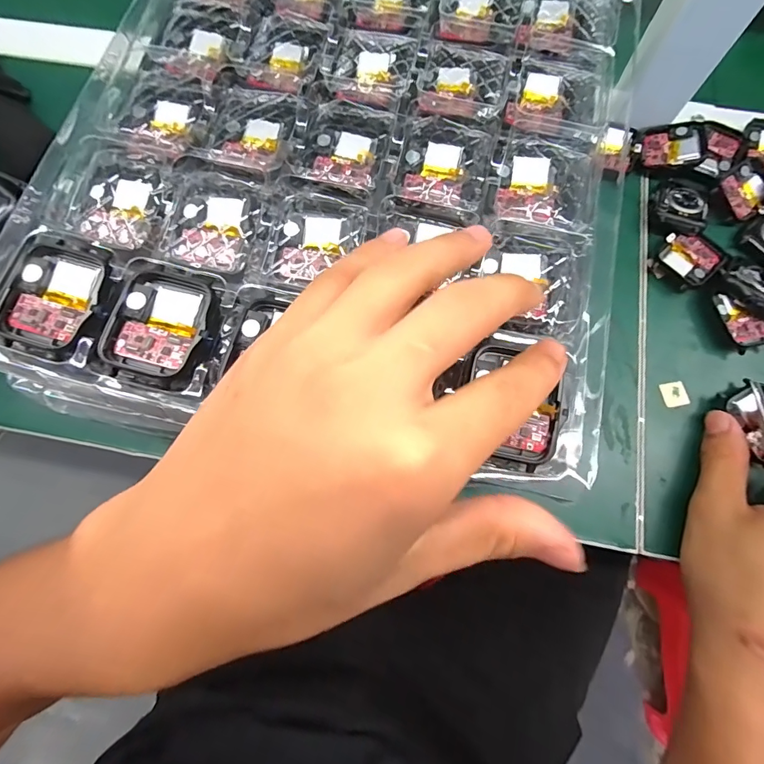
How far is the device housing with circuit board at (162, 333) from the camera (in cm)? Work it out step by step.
Edges: (180, 281), (138, 373)
Physical size ≈ 4.3 cm
Apparent size = √((180 − 138)² + (373 − 281)²) = 101 px
Focal length ≈ 410 px
Distance = focal length × physical size ÷ apparent size = 410 × 4.3 ÷ 101 = 17.5 cm
